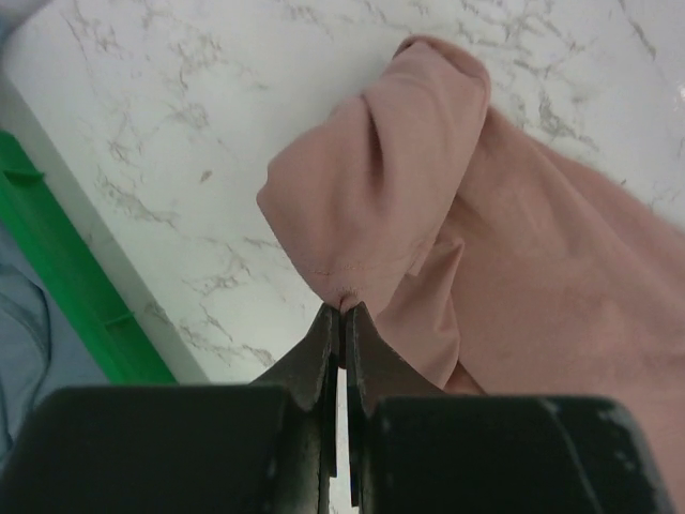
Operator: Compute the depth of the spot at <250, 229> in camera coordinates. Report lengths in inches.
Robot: About 12.2 in.
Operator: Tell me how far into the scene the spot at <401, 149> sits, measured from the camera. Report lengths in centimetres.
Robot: Somewhere near 18.7 cm.
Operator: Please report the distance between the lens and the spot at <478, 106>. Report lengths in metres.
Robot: I'd estimate 0.222 m.
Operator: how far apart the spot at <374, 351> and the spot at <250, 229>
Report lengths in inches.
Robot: Best guess: 9.0 in.
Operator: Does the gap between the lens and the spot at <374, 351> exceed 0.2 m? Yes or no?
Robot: No.
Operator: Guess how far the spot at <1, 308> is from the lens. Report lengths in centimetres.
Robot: Depth: 31.8 cm.
